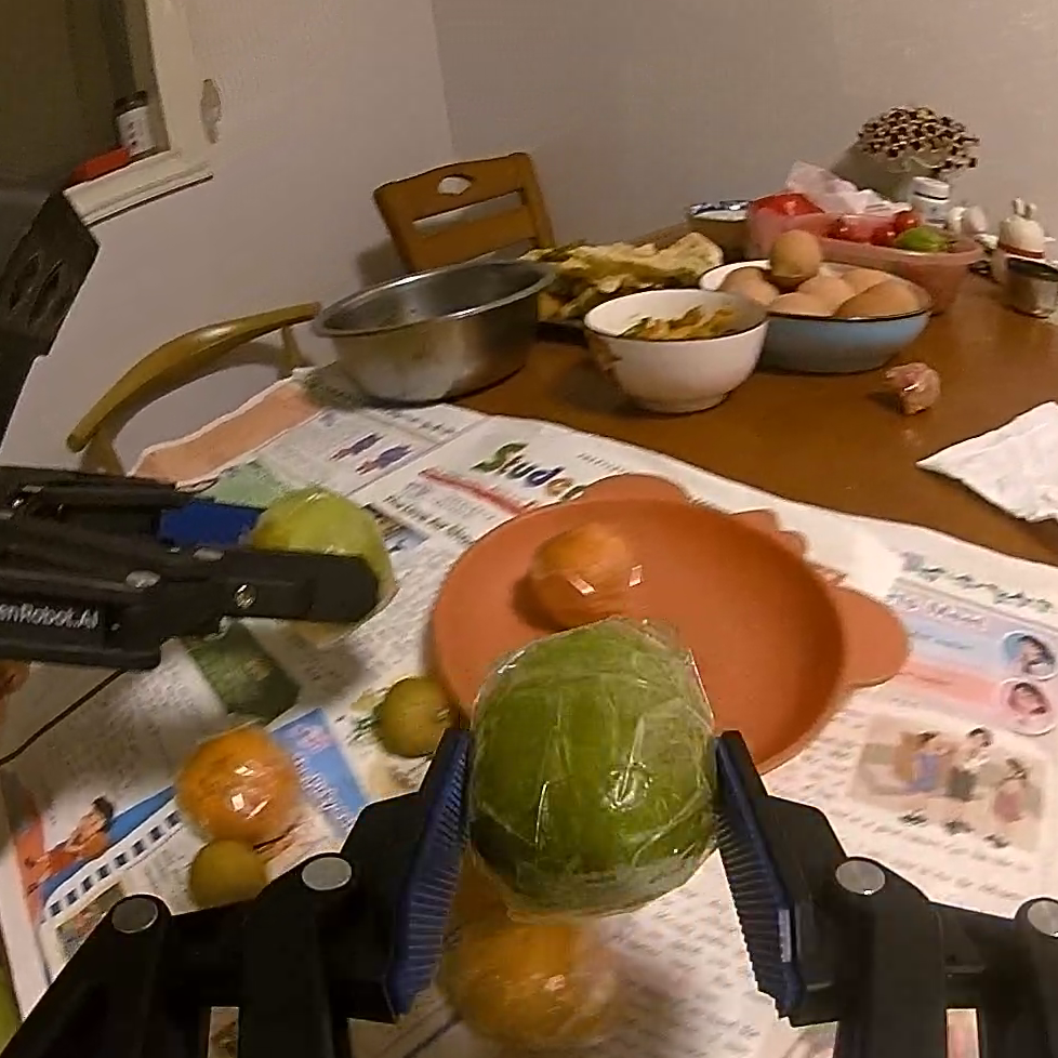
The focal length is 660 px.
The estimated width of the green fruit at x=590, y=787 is 41 millimeters.
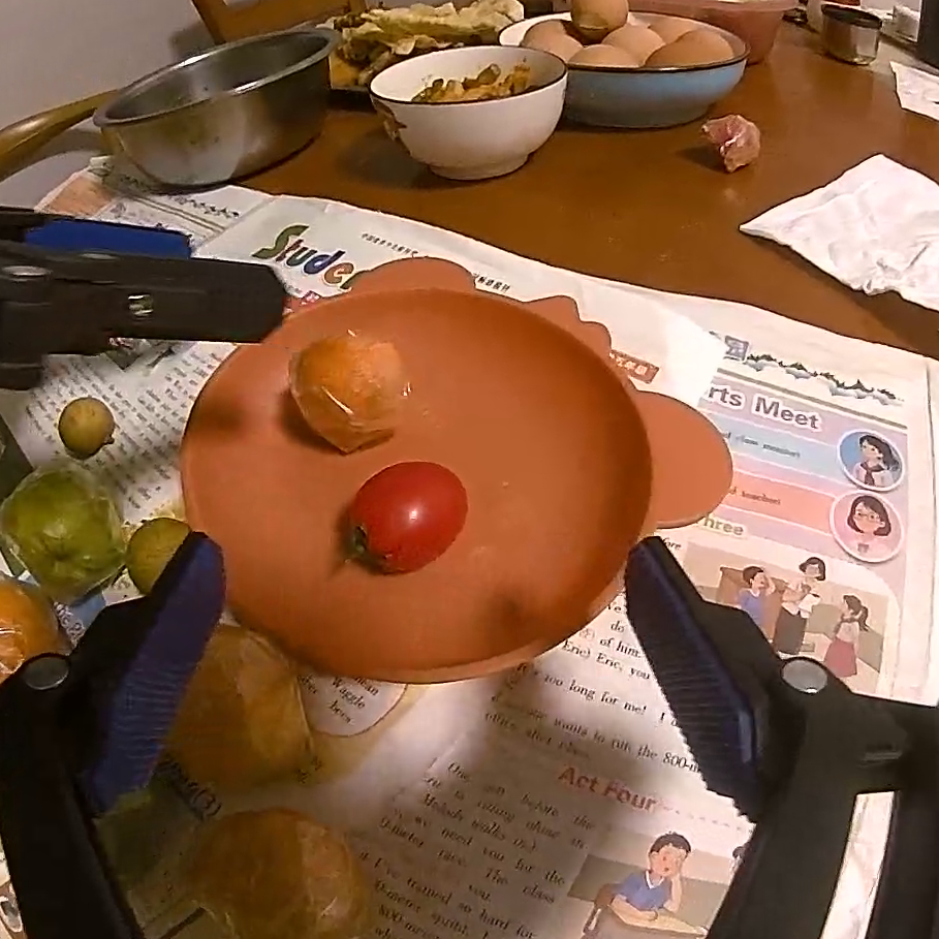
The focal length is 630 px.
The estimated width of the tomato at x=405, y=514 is 32 millimeters.
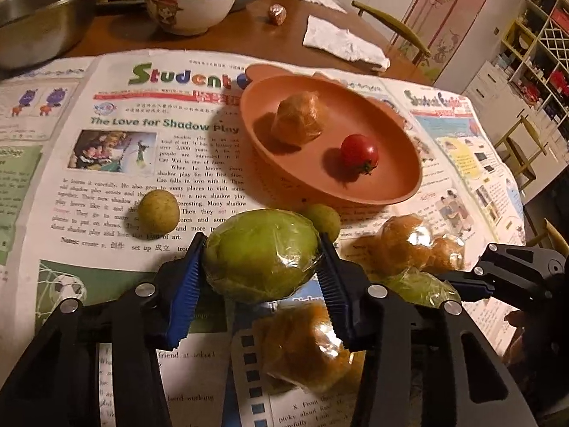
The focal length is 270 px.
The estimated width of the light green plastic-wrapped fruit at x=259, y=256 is 48 millimeters.
